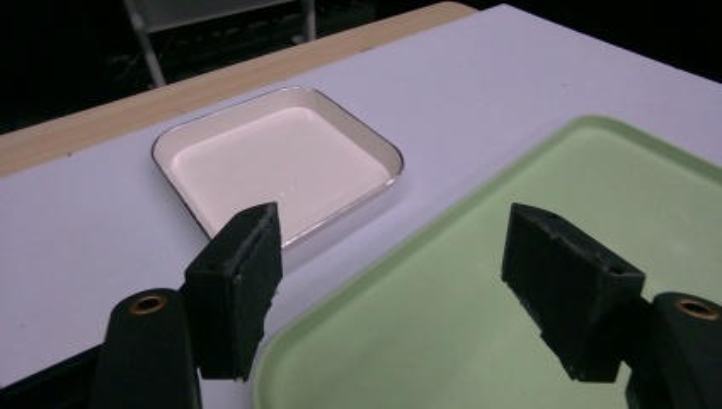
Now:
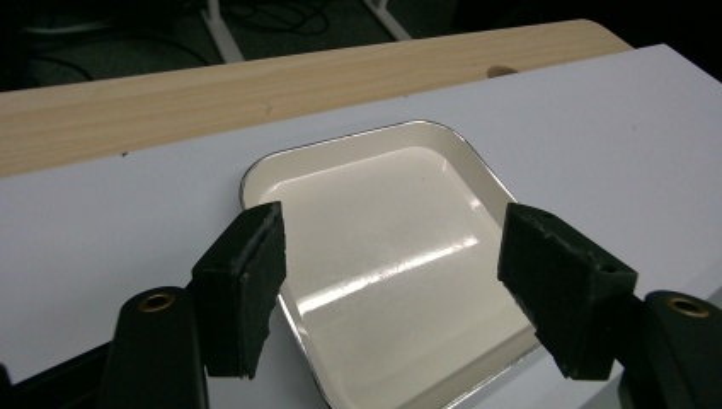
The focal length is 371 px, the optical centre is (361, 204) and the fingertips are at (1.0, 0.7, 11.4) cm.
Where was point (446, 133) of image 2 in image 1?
[312, 93]
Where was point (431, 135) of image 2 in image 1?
[300, 96]
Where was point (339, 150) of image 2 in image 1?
[226, 120]
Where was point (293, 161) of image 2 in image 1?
[188, 132]
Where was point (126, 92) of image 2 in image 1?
[69, 123]
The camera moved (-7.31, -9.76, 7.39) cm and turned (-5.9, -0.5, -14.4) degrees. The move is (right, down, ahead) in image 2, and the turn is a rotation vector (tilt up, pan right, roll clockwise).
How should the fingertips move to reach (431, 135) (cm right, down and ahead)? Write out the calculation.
In image 1: (300, 96)
Lens distortion: small
Corrected for the turn = (300, 96) rotated by (5.9, 0.5, 14.4) degrees = (336, 42)
Disparity in x = 336 − 431 = -95 px
Pixels from centre = 336 − 361 = -25 px
Depth = (focal length × move right − pixels from centre × move ahead) / disparity = (371 × (-7.31) − (-25) × 7.39) / (-95) = (-2712.01 − (-184.75)) / (-95) = -2527.26 / (-95) = 26.6 cm
Right of the camera = (x − centre x) × depth / focal length = (431 − 361) × 26.6 / 371 = 5.0 cm
Down from the camera = (y − centre y) × depth / focal length = (135 − 204) × 26.6 / 371 = -4.9 cm
Offset = (right, down, depth) − fingertips = (5.0, -4.9, 26.6) − (1.0, 0.7, 11.4) = (4.0, -5.6, 15.2) cm
Between the fingers? no
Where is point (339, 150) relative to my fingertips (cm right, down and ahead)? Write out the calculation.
In image 1: (226, 120)
Lens distortion: small
Corrected for the turn = (226, 120) rotated by (5.9, 0.5, 14.4) degrees = (256, 47)
Disparity in y = 47 − 150 = -103 px
Pixels from centre = 47 − 204 = -157 px
Depth = (focal length × move down − pixels from centre × move ahead) / disparity = (371 × (-9.76) − (-157) × 7.39) / (-103) = (-3620.96 − (-1160.23)) / (-103) = -2460.73 / (-103) = 23.9 cm
Right of the camera = (x − centre x) × depth / focal length = (339 − 361) × 23.9 / 371 = -1.4 cm
Down from the camera = (y − centre y) × depth / focal length = (150 − 204) × 23.9 / 371 = -3.5 cm
Offset = (right, down, depth) − fingertips = (-1.4, -3.5, 23.9) − (1.0, 0.7, 11.4) = (-2.4, -4.2, 12.5) cm
Between the fingers? no
